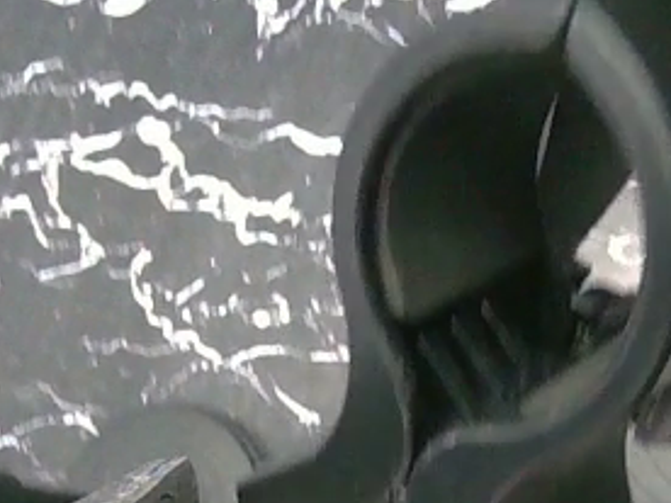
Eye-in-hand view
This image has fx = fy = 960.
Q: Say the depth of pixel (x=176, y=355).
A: 48.5 cm
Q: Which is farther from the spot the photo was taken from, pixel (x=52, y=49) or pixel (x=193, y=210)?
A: pixel (x=52, y=49)
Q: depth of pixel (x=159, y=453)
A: 45.1 cm
